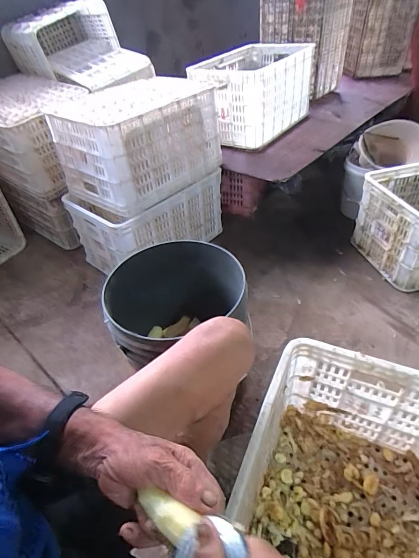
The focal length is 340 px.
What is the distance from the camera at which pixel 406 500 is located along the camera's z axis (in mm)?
709

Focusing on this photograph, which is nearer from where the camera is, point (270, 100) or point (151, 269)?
point (151, 269)

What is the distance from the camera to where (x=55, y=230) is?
148.2 centimetres

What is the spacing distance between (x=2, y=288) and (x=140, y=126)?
86.2 centimetres

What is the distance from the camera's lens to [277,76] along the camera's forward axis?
4.597 ft

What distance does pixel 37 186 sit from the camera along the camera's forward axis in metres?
1.292

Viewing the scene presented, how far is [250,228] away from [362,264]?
19.62 inches

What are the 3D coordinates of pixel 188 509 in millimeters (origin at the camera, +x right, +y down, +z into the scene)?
(-18, 196, 288)

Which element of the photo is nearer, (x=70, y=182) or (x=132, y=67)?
(x=70, y=182)

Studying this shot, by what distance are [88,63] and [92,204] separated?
67.7cm

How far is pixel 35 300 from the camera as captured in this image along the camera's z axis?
1281 millimetres

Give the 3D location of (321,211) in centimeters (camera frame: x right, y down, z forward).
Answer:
(51.7, -31.2, 156.8)

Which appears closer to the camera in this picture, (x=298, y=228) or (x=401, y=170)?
(x=401, y=170)

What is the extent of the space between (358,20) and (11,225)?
2.343m

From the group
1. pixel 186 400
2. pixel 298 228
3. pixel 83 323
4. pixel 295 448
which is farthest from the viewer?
pixel 298 228

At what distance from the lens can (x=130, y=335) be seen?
2.078 feet

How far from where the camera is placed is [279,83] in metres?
1.431

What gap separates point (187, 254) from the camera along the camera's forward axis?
842 mm

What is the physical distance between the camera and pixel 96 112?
105.1cm

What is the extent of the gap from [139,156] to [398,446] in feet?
3.445

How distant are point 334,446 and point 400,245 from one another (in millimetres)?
704

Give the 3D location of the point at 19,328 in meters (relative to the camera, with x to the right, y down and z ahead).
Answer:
(-0.672, 0.174, 1.197)

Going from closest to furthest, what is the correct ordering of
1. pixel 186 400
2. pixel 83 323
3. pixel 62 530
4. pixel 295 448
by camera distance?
pixel 62 530 < pixel 186 400 < pixel 295 448 < pixel 83 323
